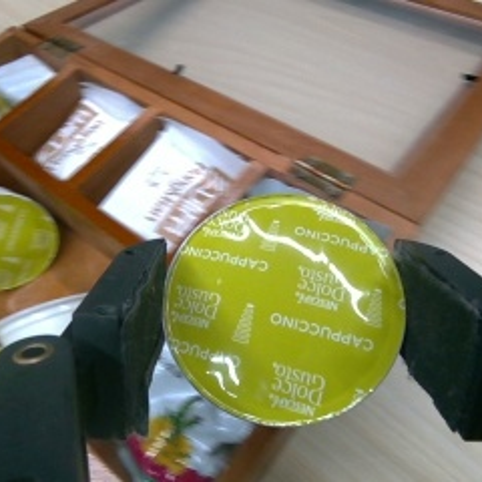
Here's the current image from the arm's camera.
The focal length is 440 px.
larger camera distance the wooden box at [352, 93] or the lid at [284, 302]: wooden box
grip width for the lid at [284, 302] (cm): 4.5
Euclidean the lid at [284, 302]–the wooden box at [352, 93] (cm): 22.1
